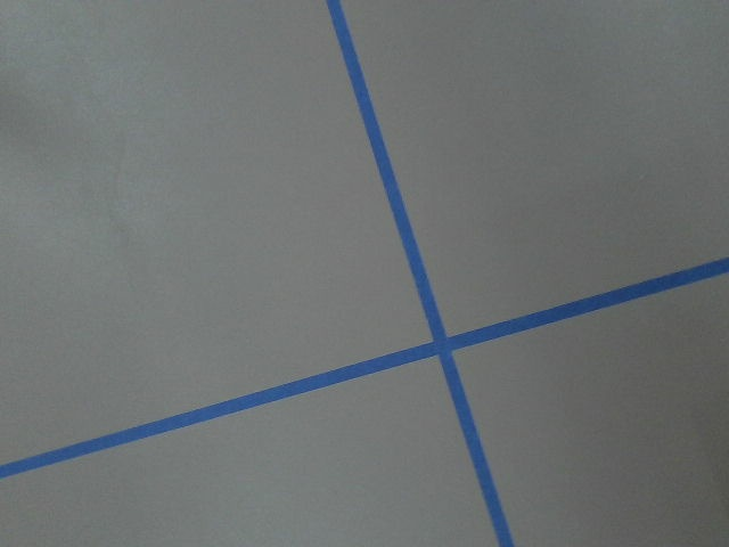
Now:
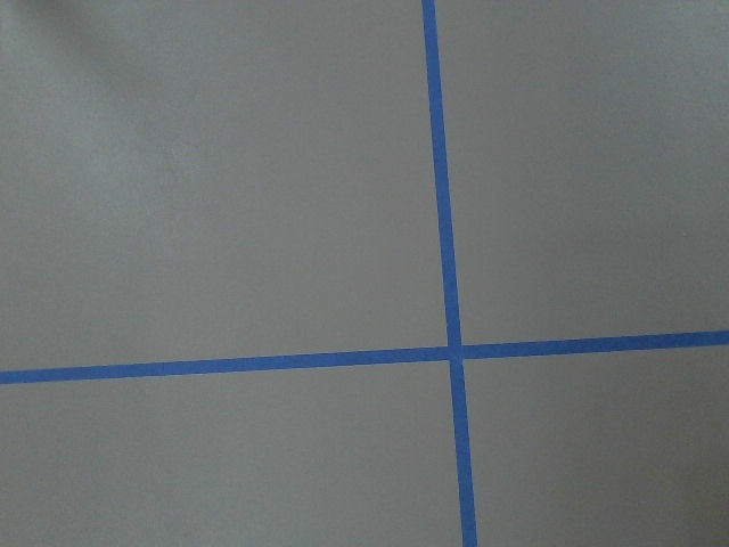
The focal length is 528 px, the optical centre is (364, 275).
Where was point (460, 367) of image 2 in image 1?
[451, 359]
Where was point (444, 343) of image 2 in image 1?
[429, 339]
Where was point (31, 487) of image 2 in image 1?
out of view
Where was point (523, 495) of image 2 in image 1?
[539, 469]
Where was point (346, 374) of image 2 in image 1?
[341, 391]
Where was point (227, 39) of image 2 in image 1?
[141, 82]
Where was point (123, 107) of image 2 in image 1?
[57, 177]
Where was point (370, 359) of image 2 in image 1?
[361, 371]
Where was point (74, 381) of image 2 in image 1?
[81, 457]
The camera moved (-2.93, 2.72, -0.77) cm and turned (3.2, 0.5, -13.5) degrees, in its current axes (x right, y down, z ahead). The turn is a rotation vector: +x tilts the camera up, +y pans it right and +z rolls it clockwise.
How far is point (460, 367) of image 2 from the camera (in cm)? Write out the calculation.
Match in image 1: (451, 359)
Lens distortion: small
Without the rotation = (451, 359) rotated by (-3.2, -0.5, 13.5) degrees = (422, 407)
Shift in y = 407 - 367 = 40 px
Pixels from centre = 407 - 275 = 132 px
Depth = (focal length * move down - pixels from centre * move ahead) / shift = (528 * 2.72 - 132 * (-0.77)) / 40 = (1436.16 - (-101.64)) / 40 = 1537.8 / 40 = 38.4 cm
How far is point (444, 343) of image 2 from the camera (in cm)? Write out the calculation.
Match in image 1: (429, 339)
Lens distortion: small
Without the rotation = (429, 339) rotated by (-3.2, -0.5, 13.5) degrees = (405, 382)
Shift in x = 405 - 444 = -39 px
Pixels from centre = 405 - 364 = 41 px
Depth = (focal length * move right - pixels from centre * move ahead) / shift = (528 * (-2.93) - 41 * (-0.77)) / (-39) = (-1547.04 - (-31.57)) / (-39) = -1515.47 / (-39) = 38.9 cm
